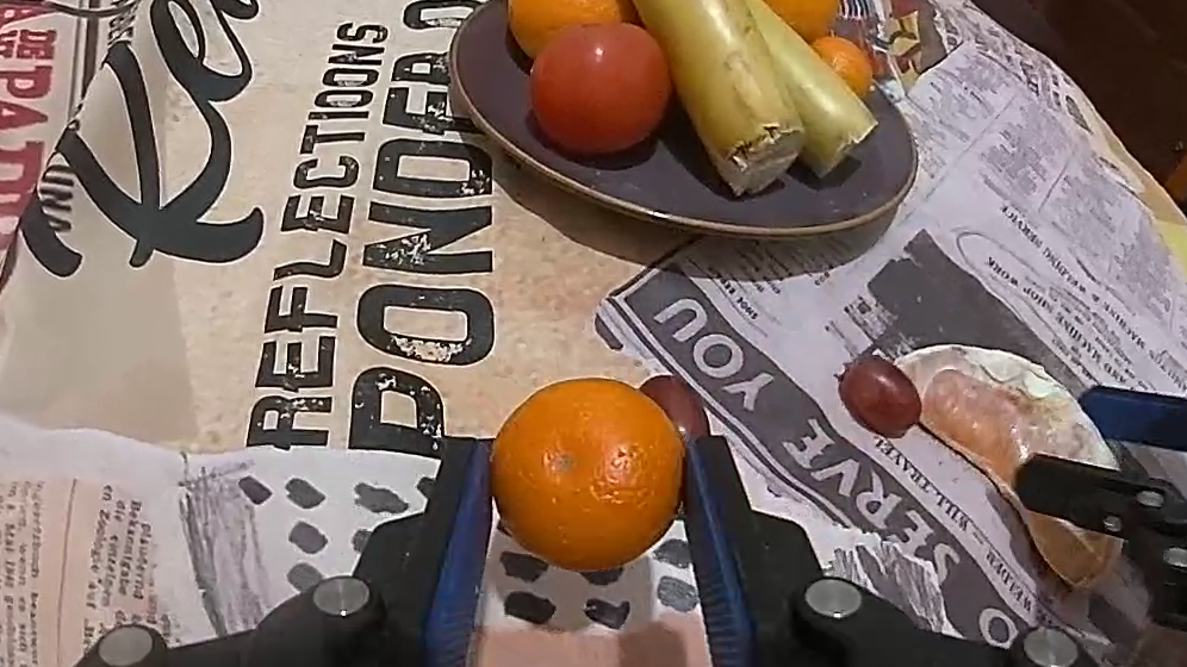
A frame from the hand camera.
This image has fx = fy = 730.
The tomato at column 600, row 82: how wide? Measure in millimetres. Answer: Approx. 48 millimetres
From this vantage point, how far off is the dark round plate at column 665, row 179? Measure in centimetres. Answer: Approx. 26.3 centimetres
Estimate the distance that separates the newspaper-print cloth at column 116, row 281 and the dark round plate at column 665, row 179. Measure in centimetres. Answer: Approx. 19.3 centimetres
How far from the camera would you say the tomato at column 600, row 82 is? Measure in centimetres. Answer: Approx. 24.0 centimetres
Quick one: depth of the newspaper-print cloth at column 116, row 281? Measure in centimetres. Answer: Approx. 19.9 centimetres
